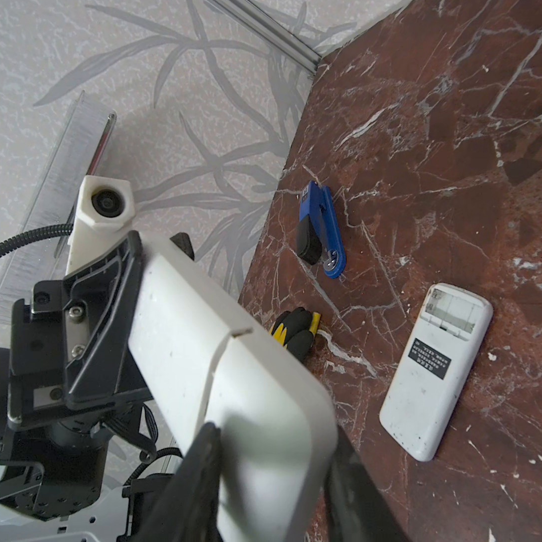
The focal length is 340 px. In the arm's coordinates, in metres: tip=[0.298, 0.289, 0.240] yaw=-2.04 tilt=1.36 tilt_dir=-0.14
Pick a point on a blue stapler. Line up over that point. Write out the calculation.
Blue stapler: at (320, 229)
Going straight down, the gripper lands at: (263, 438)
Gap right in the picture ≈ -0.153 m (measured parallel to the ground, though from here the point appears right of the landing spot)
Gap up in the picture ≈ 0.296 m
Picture right, in the arm's axes = (cos(yaw), sin(yaw)) = (cos(-2.04), sin(-2.04)) = (-0.452, -0.892)
Picture up, in the arm's axes = (-sin(yaw), cos(yaw)) = (0.892, -0.452)
Move = gap right · picture right + gap up · picture up = -0.153 · (-0.452, -0.892) + 0.296 · (0.892, -0.452) = (0.333, 0.003) m
Target = tip + move = (0.298, 0.289) + (0.333, 0.003) = (0.631, 0.292) m
Distance to move = √(0.333² + 0.003²) = 0.333 m
Already lined up (within 0.02 m)? 0.333 ≥ 0.02, so no
